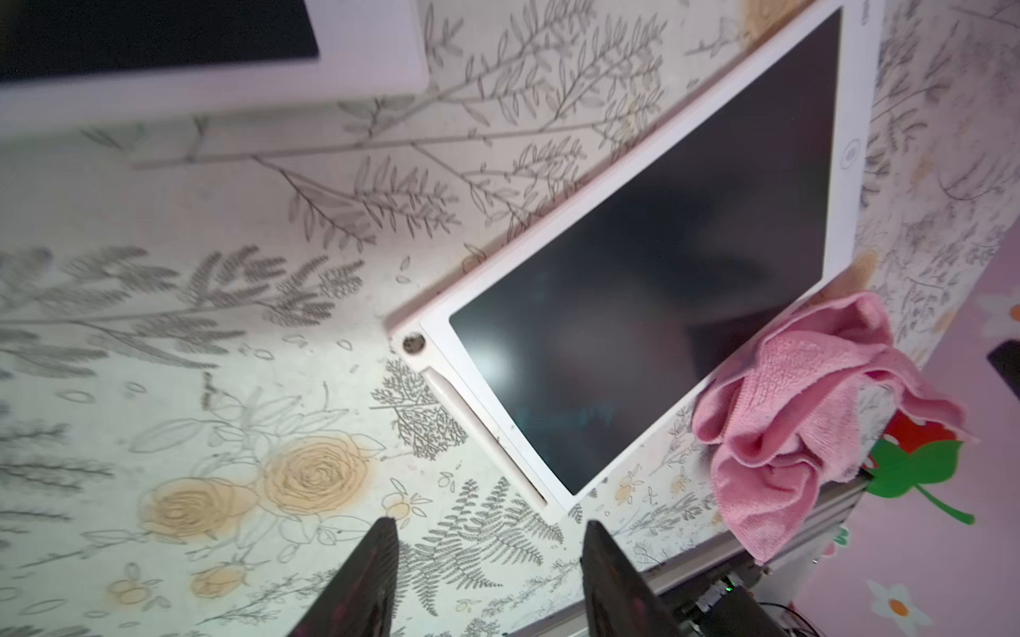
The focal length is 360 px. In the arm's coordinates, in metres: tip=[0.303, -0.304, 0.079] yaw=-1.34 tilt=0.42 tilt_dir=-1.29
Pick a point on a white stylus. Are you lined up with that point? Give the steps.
White stylus: at (441, 386)
Going straight down, the gripper lands at: (435, 396)
Gap right in the picture ~ 0.003 m
Gap up in the picture ~ 0.003 m
Picture right, in the arm's axes = (cos(yaw), sin(yaw)) = (cos(-1.34), sin(-1.34)) = (0.229, -0.973)
Picture up, in the arm's axes = (-sin(yaw), cos(yaw)) = (0.973, 0.229)
Move = gap right * picture right + gap up * picture up = 0.003 * (0.229, -0.973) + 0.003 * (0.973, 0.229) = (0.004, -0.002) m
Goal = tip + move = (0.303, -0.304) + (0.004, -0.002) = (0.307, -0.306) m
Distance to move = sqrt(0.004**2 + (-0.002)**2) = 0.004 m
Lined up (within 0.02 m)? 0.004 < 0.02, so yes
